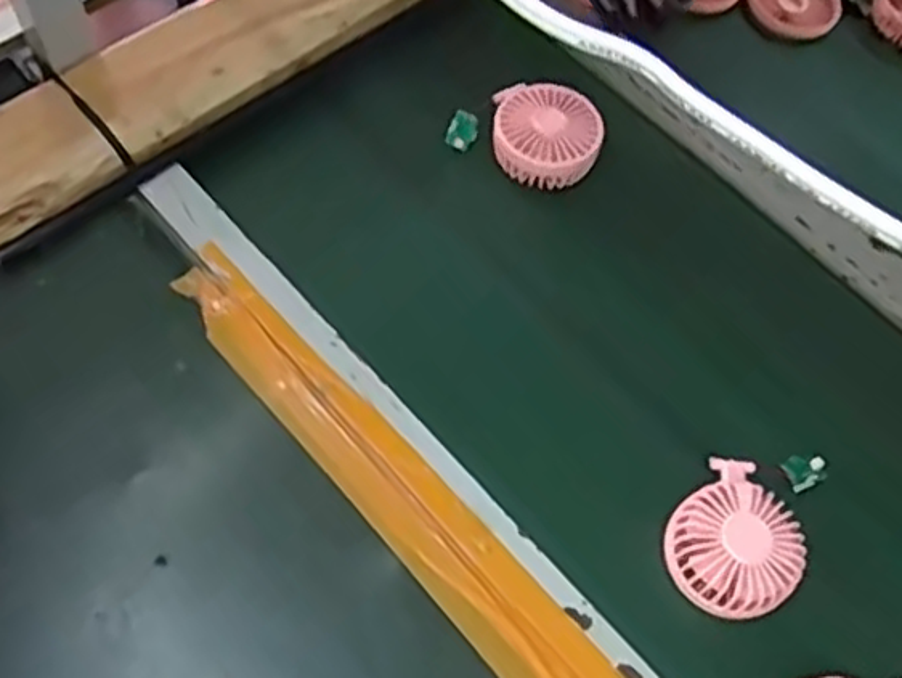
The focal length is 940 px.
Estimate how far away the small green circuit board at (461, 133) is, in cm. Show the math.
Endpoints: (470, 112), (455, 150)
Actual size ≈ 3.5 cm
Size in pixels = √((470 − 455)² + (150 − 112)²) = 41 px
Distance from the camera = focal length × actual size ÷ size in pixels = 940 × 3.5 ÷ 41 = 80.2 cm
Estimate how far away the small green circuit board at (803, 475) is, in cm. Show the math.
Endpoints: (779, 466), (826, 466)
Actual size ≈ 3.4 cm
Size in pixels = 826 − 779 = 47 px
Distance from the camera = focal length × actual size ÷ size in pixels = 940 × 3.4 ÷ 47 = 68.0 cm
